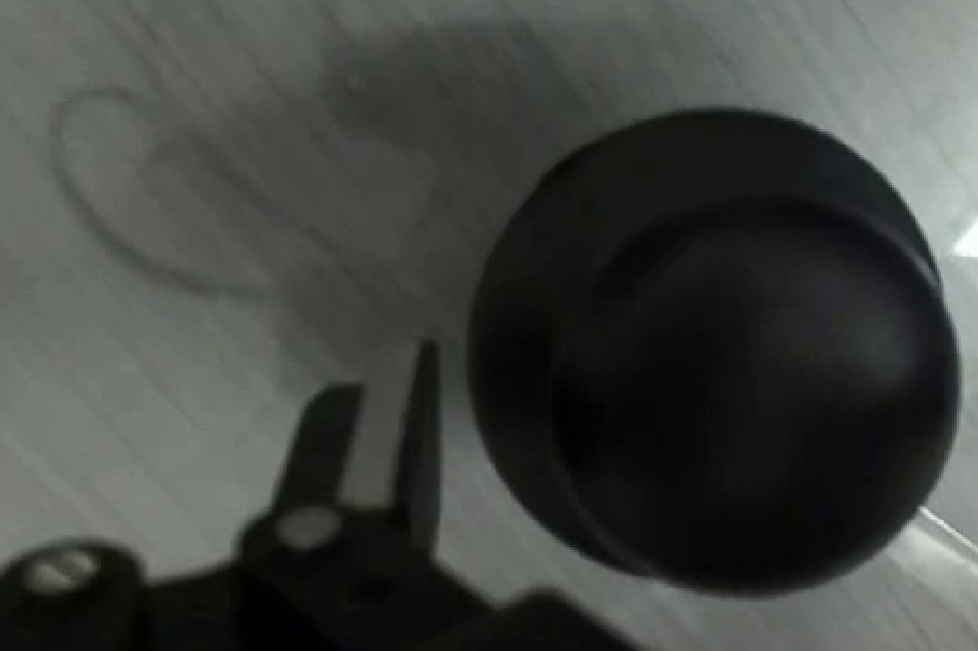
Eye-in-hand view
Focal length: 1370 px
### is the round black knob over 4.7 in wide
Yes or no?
no

